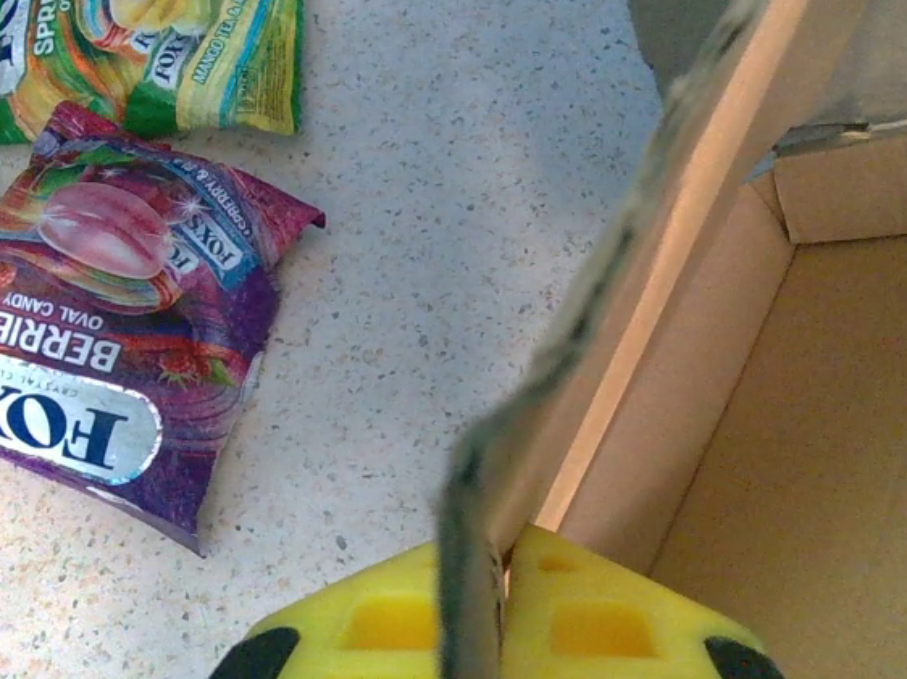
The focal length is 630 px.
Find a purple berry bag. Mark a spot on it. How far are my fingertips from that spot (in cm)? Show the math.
Where the fingertips would meet: pixel (500, 566), depth ≈ 9.3 cm
Purple berry bag: pixel (128, 255), depth ≈ 23.4 cm
Forward = object depth - fingertip depth = 23.4 - 9.3 = 14.1 cm
Right of the fingertips ≈ -13.8 cm
Down from the fingertips ≈ -6.5 cm
Total distance = √(forward² + right² + down²) = √(14.1² + (-13.8)² + (-6.5)²) = 20.8 cm
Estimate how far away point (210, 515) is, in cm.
24.6
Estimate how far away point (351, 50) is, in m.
0.30
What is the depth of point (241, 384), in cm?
25.3
